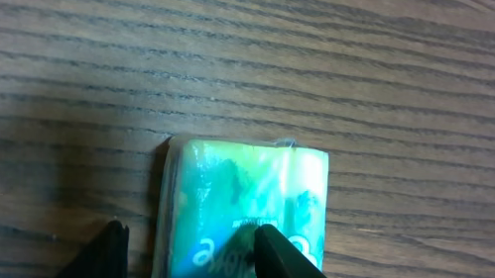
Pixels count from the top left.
the teal packet at [241, 184] left or right of hand	right
the teal packet at [241, 184] distance from viewpoint (centimeters)	9.1
Cam-frame fingertip up/down to face the teal packet at [241, 184]	up
